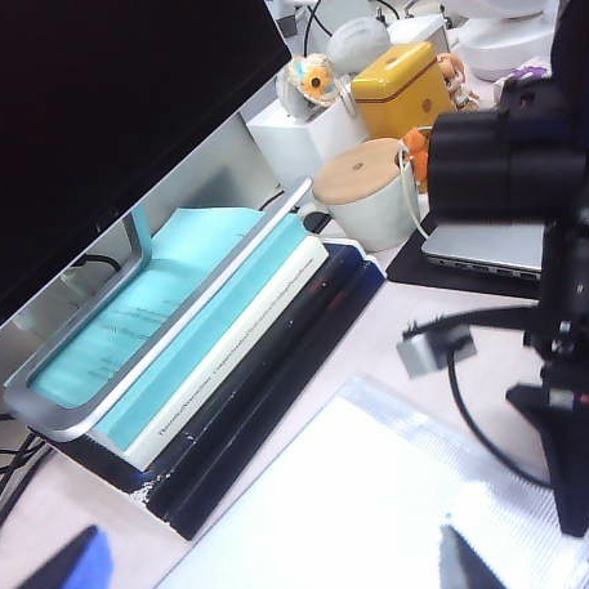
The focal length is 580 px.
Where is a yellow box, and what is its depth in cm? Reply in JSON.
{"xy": [398, 90], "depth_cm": 59.4}
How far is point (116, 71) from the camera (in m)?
0.459
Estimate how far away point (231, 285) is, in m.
0.496
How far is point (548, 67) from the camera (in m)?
0.674
